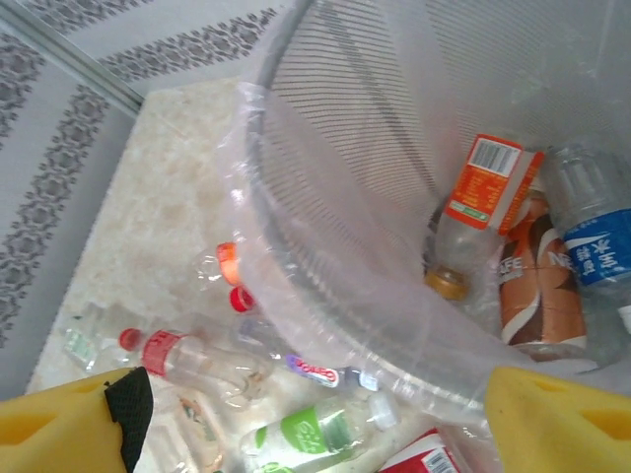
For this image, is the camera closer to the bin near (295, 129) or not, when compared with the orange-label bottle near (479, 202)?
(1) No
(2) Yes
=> 2
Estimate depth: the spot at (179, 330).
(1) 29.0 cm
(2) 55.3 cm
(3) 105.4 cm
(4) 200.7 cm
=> 2
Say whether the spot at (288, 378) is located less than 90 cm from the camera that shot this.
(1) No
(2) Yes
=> 2
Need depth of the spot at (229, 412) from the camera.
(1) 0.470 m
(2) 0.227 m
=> 1
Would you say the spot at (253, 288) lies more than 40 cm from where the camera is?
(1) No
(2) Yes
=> 1
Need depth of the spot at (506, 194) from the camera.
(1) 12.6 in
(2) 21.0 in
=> 1
